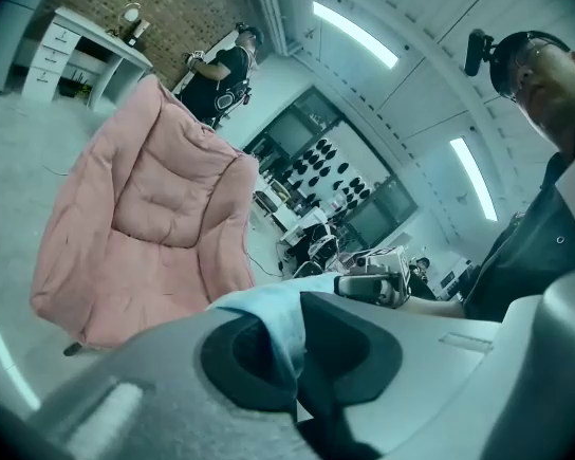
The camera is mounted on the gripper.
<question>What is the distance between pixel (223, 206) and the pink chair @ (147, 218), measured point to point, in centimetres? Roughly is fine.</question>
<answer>31 centimetres</answer>
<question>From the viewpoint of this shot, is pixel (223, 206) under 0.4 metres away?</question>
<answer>No</answer>
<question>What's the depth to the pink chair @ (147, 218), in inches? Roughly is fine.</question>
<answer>19 inches</answer>
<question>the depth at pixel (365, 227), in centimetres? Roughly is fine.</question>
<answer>322 centimetres</answer>
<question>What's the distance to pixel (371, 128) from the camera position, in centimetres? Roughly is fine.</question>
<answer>238 centimetres</answer>
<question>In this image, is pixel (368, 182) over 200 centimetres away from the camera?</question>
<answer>Yes</answer>
